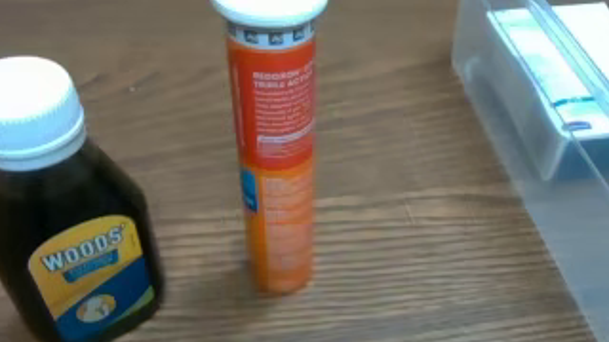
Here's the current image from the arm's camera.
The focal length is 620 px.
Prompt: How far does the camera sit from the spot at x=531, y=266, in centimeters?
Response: approx. 27.4 centimeters

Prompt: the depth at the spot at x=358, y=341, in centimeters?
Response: approx. 24.9 centimeters

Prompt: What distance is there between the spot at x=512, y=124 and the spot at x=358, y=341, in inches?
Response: approx. 5.5 inches

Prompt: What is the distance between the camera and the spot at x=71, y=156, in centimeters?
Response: approx. 19.8 centimeters

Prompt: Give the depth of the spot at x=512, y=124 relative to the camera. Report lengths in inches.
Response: approx. 12.1 inches

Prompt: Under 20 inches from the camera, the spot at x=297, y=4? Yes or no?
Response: yes

